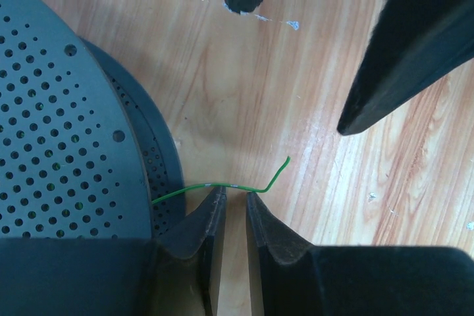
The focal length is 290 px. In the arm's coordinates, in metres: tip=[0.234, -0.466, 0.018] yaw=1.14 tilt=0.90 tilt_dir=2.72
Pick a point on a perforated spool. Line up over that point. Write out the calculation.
Perforated spool: at (50, 179)
Where the gripper would land: (235, 195)
Offset right in the picture ~ -0.059 m
Offset up in the picture ~ 0.009 m
Picture right, in the arm's axes = (cos(yaw), sin(yaw)) = (cos(1.14), sin(1.14)) = (0.418, 0.909)
Picture up, in the arm's axes = (-sin(yaw), cos(yaw)) = (-0.909, 0.418)
Move = offset right * picture right + offset up * picture up = -0.059 * (0.418, 0.909) + 0.009 * (-0.909, 0.418) = (-0.033, -0.050) m
Goal = tip + move = (0.234, -0.466) + (-0.033, -0.050) = (0.201, -0.516) m
Distance to move = sqrt((-0.033)**2 + (-0.050)**2) = 0.060 m
Already lined up (within 0.02 m)? 0.060 >= 0.02, so no
